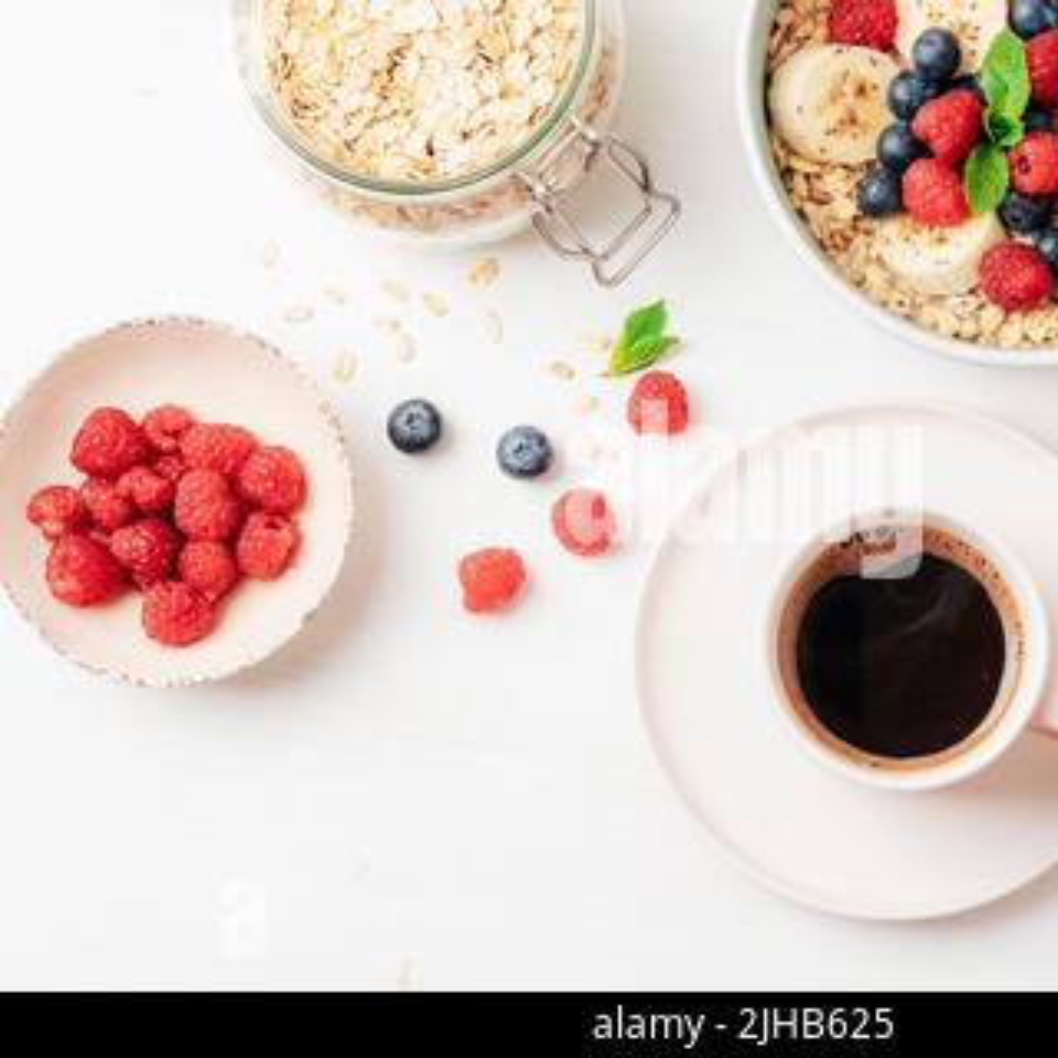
**How far does the camera sit from pixel (451, 97)?**
Around 77.1 cm.

**depth from camera for the white coffee cup at (1019, 672)**
Around 73.6 cm.

**Between the white coffee cup at (1019, 672) and the banana slice at (831, 100), how far is it?**
Around 17.4 cm.

**Using depth, how far is the white saucer at (848, 814) from the black coffee at (900, 649)?**
Around 5.6 cm.

**So how far is the mint leaf at (1006, 77) from pixel (31, 200)?**
Around 29.9 cm.

